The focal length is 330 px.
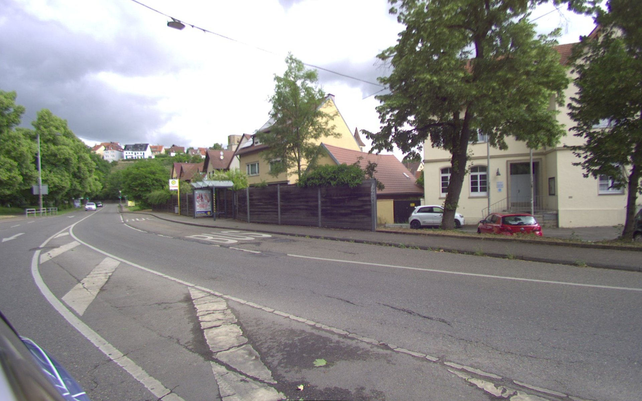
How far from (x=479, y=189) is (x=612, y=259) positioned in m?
23.1

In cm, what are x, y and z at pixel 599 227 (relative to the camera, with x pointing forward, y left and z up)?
(1874, -1590, -152)

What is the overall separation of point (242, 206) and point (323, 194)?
7.69m

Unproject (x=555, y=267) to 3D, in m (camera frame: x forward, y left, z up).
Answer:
(6.85, -4.93, -1.36)

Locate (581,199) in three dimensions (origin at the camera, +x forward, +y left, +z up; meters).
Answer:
(19.23, -15.31, -0.01)

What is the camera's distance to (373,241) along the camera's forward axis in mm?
10838

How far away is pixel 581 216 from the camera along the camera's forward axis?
62.9 ft

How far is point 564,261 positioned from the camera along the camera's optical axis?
723cm

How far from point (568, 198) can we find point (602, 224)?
84.2 inches

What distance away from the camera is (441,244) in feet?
32.0

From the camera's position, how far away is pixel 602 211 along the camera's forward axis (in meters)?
18.8

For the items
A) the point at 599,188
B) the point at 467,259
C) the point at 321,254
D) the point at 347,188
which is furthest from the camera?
the point at 599,188

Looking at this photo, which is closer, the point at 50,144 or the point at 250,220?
the point at 250,220

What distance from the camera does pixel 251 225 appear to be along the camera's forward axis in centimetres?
1858

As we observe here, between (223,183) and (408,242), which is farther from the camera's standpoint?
(223,183)

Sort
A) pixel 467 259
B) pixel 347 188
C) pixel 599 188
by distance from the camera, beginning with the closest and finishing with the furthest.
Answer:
pixel 467 259
pixel 347 188
pixel 599 188

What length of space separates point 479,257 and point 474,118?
5.35 metres

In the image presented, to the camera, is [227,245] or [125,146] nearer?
[227,245]

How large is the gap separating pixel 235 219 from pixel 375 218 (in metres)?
12.9

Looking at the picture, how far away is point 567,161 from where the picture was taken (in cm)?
1944

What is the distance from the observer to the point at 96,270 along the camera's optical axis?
7643 mm

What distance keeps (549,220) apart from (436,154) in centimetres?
815

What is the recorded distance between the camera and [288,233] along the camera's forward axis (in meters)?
13.9
